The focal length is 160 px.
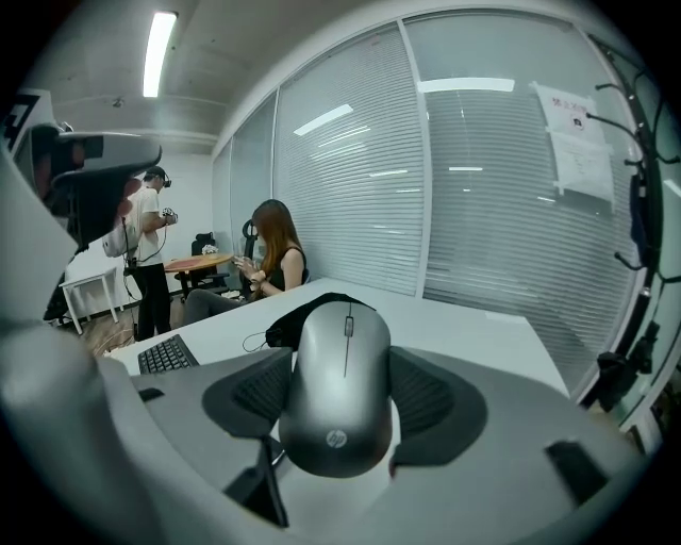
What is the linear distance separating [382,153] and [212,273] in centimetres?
209.5

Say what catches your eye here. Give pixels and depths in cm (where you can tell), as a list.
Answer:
- keyboard [168, 354]
- silver-grey mouse [334, 389]: 7.0 cm

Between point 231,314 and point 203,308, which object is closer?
point 231,314

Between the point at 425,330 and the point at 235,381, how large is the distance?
0.501 meters

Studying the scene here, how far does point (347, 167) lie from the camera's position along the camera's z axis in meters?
0.741

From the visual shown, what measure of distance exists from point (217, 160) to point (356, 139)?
104.12 inches

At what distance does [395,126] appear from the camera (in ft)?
1.821

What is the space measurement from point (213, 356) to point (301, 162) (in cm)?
108.8

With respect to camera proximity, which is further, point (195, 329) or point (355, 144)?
point (355, 144)

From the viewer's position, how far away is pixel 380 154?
632mm

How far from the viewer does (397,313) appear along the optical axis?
0.545m

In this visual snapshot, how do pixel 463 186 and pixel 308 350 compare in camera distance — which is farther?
pixel 463 186

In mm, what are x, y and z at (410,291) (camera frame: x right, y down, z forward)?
(313, 99, 698)

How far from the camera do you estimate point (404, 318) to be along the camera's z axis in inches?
20.00

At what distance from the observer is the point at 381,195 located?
67.9 cm

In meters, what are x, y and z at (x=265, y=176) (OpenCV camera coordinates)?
(-0.624, -0.765, 1.145)

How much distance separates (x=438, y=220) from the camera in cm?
57.0

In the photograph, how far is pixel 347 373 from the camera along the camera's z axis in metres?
0.076
